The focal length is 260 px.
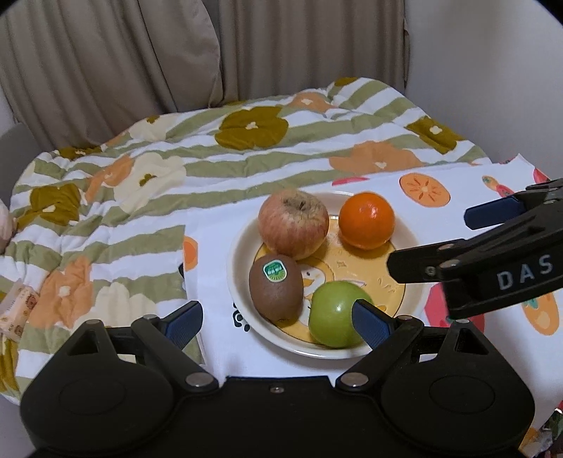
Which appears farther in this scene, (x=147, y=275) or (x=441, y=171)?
(x=147, y=275)

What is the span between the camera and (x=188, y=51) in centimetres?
81.0

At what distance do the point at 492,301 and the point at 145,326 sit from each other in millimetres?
128

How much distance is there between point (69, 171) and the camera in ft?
2.658

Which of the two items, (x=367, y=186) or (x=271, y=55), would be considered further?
(x=271, y=55)

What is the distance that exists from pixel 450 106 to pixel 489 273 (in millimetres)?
1343

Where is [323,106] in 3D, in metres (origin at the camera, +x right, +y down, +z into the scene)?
(0.197, -0.589, 1.001)

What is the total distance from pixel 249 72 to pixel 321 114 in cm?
46.4

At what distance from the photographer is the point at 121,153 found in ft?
3.093

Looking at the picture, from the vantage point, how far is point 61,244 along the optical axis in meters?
0.596

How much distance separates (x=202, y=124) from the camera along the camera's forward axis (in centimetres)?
94.2

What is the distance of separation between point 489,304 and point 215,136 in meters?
0.940

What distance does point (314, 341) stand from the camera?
0.707ft

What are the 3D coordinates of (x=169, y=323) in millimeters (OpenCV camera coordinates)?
(-47, 35, 104)

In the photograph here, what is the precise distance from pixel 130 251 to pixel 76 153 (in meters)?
0.848

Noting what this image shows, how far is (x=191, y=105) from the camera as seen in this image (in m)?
1.031

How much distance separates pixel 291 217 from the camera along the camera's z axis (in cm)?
23.3

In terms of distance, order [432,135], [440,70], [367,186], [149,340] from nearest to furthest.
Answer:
1. [149,340]
2. [367,186]
3. [432,135]
4. [440,70]

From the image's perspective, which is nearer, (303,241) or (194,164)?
(303,241)

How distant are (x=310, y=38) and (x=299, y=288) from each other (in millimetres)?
1303

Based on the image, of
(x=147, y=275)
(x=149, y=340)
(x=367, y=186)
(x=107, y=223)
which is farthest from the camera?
(x=107, y=223)

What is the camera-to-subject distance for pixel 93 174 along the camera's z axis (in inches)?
32.67

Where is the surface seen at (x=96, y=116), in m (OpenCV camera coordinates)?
(-0.929, -0.658, 0.994)
